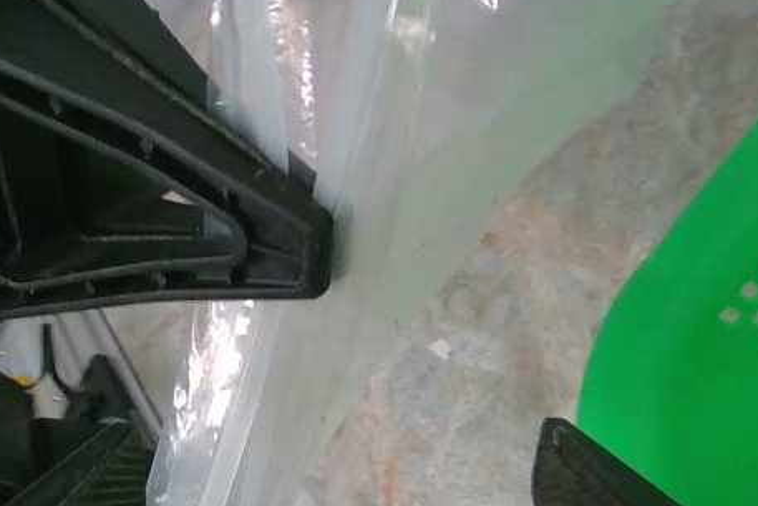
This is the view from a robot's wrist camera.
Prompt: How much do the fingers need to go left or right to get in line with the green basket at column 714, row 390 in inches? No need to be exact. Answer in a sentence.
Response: It comes to 4 inches to the right.

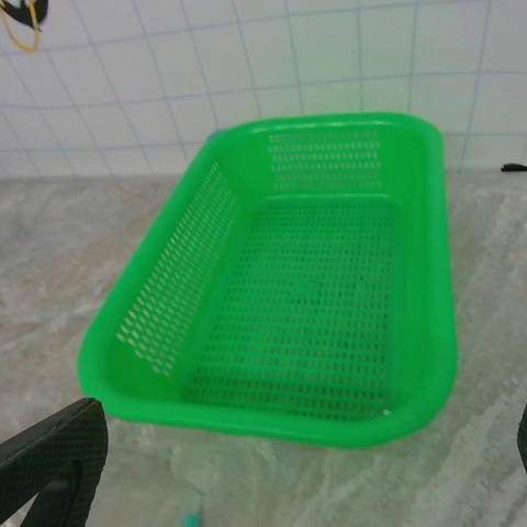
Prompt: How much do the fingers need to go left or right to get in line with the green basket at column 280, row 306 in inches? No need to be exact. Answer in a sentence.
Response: It comes to 1 inch to the left.

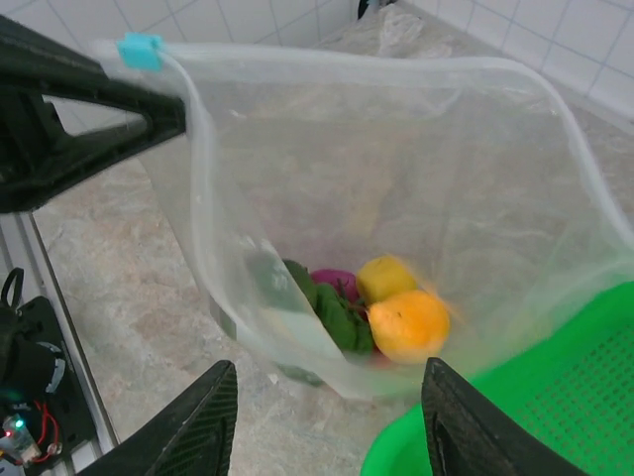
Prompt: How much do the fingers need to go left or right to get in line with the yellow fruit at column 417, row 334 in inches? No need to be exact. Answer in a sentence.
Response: It comes to 3 inches to the right.

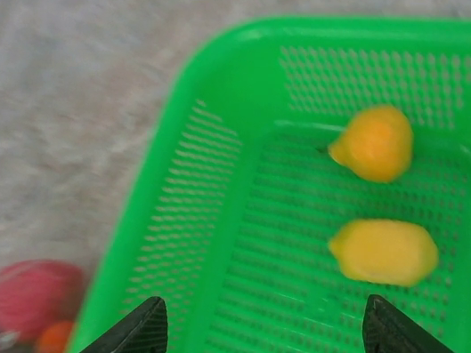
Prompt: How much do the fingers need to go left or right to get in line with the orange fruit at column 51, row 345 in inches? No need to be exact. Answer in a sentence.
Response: It comes to 6 inches to the left.

